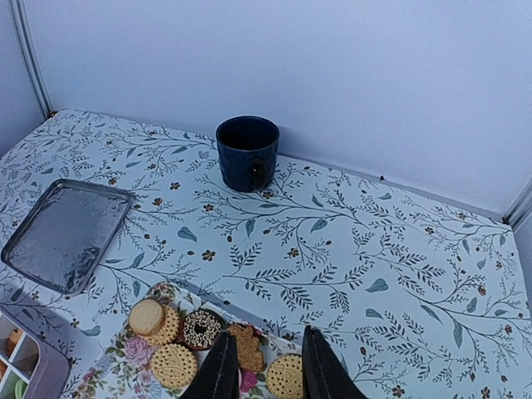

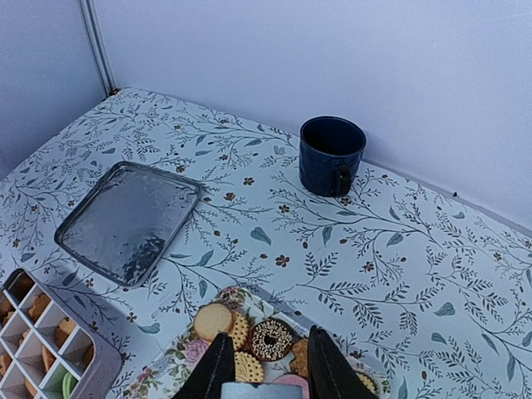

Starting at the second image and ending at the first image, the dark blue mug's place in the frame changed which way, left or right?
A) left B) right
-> A
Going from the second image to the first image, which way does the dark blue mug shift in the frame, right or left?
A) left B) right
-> A
